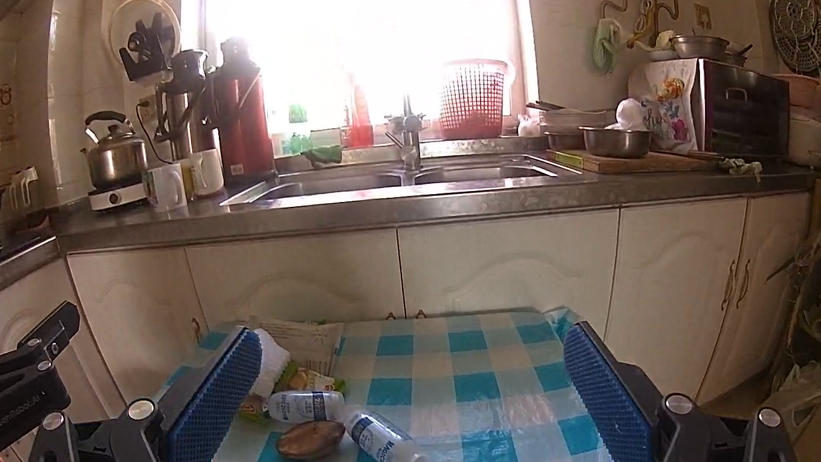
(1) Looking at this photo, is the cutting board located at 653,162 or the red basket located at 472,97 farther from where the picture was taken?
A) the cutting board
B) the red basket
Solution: B
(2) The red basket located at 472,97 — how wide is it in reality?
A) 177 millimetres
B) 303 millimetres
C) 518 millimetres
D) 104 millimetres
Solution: A
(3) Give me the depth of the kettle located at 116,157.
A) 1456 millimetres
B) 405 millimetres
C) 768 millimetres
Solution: C
